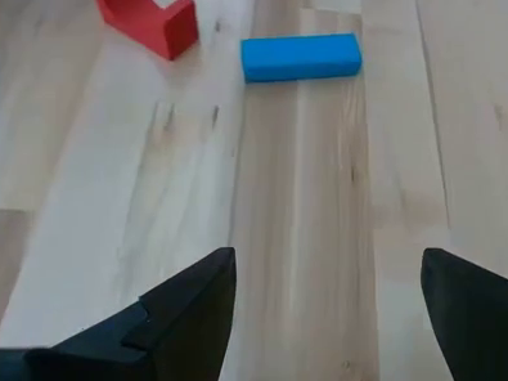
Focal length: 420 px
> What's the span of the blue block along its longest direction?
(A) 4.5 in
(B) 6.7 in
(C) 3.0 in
C
